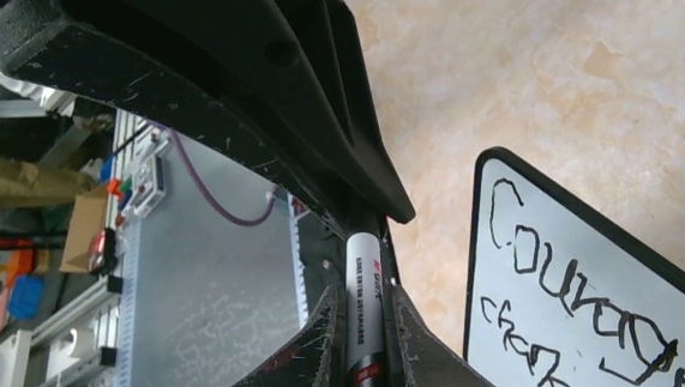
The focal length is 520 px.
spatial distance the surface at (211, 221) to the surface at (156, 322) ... 16.8 cm.
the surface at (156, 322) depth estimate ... 75.6 cm.
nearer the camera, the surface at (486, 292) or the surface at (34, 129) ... The surface at (486, 292).
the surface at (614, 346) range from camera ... 22.2 cm.
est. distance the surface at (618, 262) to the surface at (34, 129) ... 363.5 cm.
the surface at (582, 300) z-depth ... 23.2 cm.
